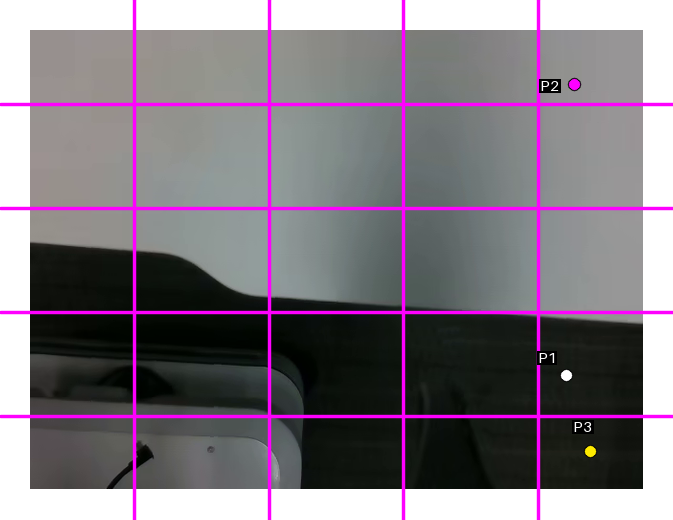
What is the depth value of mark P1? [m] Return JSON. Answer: {"value_m": 1.124}
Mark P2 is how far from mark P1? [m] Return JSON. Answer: {"value_m": 0.848}
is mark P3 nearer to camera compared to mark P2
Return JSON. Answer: {"value": false}
